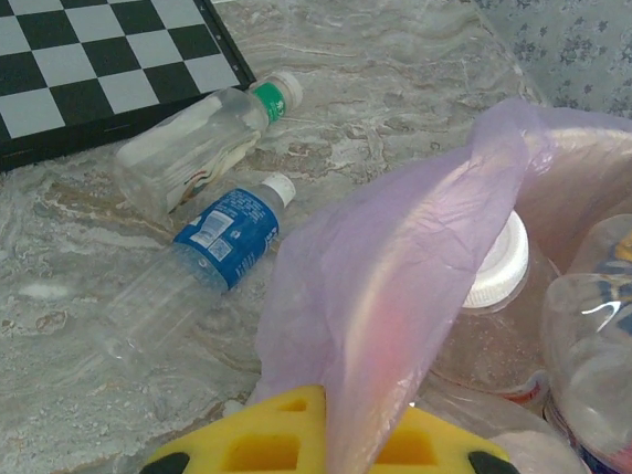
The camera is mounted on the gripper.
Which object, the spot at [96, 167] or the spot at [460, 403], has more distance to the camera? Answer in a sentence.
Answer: The spot at [96, 167] lies farther out.
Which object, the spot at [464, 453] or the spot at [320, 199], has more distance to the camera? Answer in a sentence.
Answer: The spot at [320, 199] lies farther out.
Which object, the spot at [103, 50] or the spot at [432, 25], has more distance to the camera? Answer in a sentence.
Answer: The spot at [432, 25] lies farther out.
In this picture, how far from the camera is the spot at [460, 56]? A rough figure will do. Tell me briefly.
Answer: Roughly 611 mm.
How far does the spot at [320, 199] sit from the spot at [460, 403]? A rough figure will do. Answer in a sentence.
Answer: That's roughly 327 mm.
